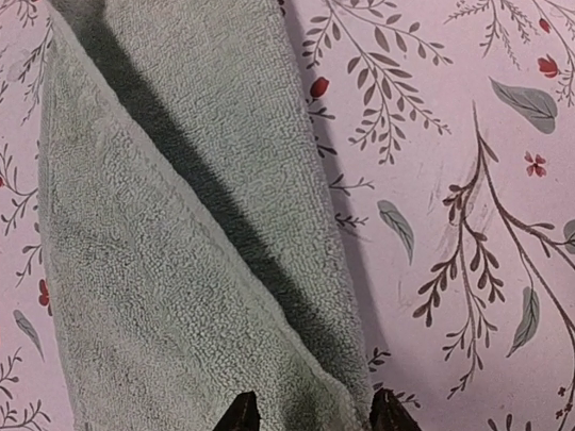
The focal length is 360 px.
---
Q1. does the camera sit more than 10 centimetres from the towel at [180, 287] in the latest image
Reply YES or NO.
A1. YES

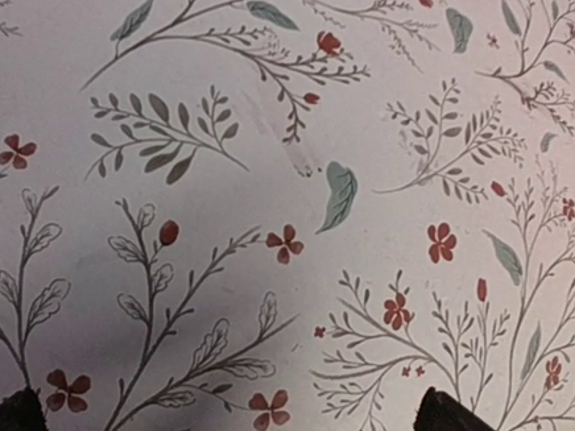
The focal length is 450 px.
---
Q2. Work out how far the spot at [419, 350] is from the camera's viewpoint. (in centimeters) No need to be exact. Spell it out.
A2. sixteen centimetres

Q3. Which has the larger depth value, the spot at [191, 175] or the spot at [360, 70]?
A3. the spot at [360, 70]

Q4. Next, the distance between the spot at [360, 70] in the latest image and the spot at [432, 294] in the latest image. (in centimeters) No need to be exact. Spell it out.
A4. ten centimetres

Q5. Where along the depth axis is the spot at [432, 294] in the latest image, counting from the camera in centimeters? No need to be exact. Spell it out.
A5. seventeen centimetres

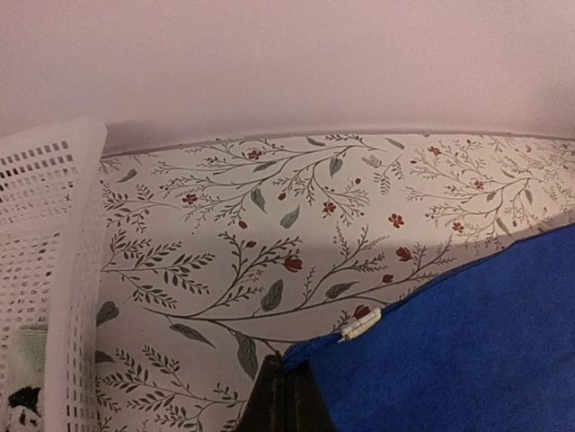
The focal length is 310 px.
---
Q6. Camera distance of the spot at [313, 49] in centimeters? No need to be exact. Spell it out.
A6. thirty-one centimetres

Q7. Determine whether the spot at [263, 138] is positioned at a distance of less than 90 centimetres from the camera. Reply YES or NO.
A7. YES

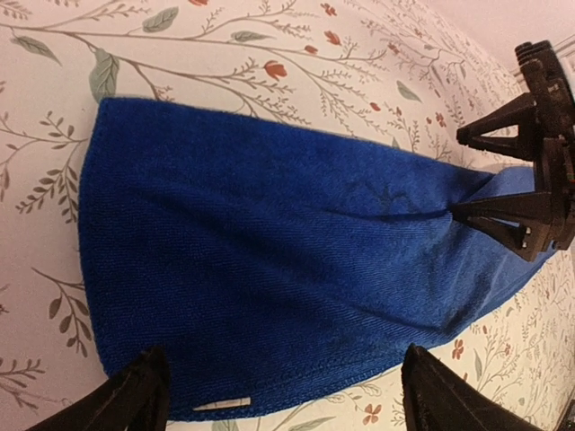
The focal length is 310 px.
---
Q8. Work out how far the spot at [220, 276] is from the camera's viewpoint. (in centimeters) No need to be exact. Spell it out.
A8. twelve centimetres

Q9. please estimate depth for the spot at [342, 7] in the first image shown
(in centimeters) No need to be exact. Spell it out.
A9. fourteen centimetres

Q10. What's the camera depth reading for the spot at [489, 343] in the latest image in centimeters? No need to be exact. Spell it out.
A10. twenty-one centimetres

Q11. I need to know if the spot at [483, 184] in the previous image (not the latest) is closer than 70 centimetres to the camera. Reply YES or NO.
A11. YES

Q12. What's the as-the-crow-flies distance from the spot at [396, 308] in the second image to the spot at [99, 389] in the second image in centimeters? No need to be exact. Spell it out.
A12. ten centimetres

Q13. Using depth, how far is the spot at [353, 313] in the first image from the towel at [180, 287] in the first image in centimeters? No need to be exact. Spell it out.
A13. six centimetres

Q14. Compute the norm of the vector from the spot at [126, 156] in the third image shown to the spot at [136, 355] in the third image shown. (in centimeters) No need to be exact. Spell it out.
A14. twenty-five centimetres

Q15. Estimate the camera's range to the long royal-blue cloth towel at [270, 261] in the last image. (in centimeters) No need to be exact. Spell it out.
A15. thirteen centimetres

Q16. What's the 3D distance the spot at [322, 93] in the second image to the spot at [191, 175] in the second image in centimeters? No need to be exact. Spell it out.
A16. six centimetres

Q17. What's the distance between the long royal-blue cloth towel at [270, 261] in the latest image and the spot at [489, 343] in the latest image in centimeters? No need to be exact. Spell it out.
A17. twenty-three centimetres

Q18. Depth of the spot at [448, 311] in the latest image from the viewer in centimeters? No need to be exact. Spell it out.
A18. eighteen centimetres

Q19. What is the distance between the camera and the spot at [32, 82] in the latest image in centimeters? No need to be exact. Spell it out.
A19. ten centimetres

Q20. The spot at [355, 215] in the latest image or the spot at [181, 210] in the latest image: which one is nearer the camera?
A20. the spot at [181, 210] in the latest image

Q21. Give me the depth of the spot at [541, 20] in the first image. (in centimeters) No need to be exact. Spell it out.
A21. thirteen centimetres

